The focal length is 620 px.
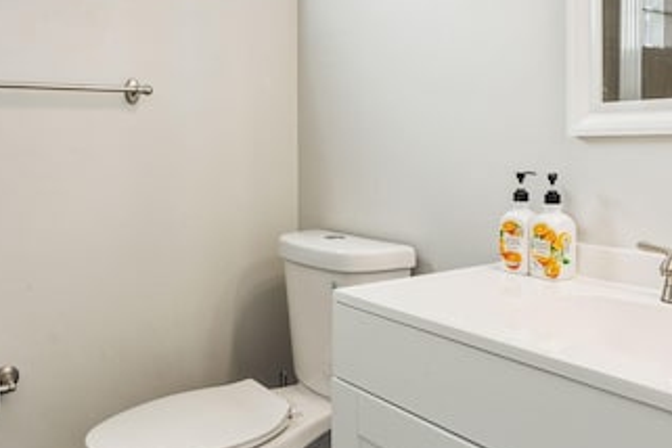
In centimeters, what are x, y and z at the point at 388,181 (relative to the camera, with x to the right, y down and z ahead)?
(15, -12, 168)

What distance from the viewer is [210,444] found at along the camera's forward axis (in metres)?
1.38

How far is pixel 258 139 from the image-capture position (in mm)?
1972

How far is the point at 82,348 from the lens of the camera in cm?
171

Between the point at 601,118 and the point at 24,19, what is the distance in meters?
1.38

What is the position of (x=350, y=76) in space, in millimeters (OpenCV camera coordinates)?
(46, -438, 1793)

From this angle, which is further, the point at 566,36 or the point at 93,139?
the point at 93,139

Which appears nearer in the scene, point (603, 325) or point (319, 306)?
point (603, 325)

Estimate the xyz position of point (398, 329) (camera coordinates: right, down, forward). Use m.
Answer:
(0.10, 0.16, 1.00)

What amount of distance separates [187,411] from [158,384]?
32 cm

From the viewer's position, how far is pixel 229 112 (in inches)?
74.6

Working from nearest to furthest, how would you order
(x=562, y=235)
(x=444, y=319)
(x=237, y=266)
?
(x=444, y=319), (x=562, y=235), (x=237, y=266)

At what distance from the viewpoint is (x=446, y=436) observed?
925 millimetres

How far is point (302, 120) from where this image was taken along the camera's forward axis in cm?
202

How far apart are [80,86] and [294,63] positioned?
0.69 meters

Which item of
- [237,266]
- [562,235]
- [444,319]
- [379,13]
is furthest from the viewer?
[237,266]

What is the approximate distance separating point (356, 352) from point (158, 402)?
2.45 feet

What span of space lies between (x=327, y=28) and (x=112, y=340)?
109 cm

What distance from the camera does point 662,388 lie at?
662mm

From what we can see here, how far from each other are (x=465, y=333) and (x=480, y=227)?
1.94 feet

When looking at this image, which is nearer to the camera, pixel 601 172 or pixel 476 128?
pixel 601 172

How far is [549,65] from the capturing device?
125 cm

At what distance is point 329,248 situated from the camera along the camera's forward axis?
5.30ft
